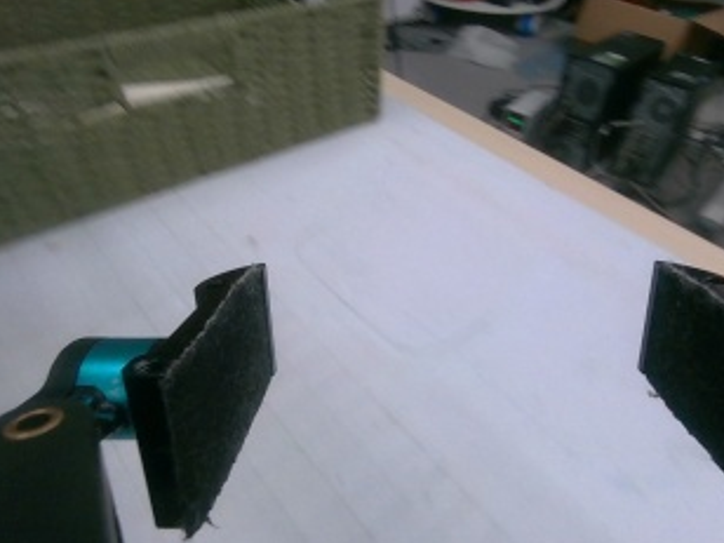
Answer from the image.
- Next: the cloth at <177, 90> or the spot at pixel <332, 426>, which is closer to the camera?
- The spot at pixel <332, 426> is closest.
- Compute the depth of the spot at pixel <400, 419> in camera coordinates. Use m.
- I'd say 0.277 meters.
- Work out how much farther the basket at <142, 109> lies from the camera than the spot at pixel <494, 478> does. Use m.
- That's about 0.131 meters.
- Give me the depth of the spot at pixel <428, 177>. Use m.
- The spot at pixel <428, 177> sits about 0.452 meters away.
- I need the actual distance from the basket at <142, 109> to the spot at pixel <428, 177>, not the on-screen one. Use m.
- They're about 0.232 meters apart.
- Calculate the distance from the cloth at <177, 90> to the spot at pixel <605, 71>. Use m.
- Close to 1.456 meters.
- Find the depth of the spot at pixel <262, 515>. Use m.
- Around 0.241 meters.
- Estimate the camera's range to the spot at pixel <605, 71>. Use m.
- Maybe 1.468 meters.
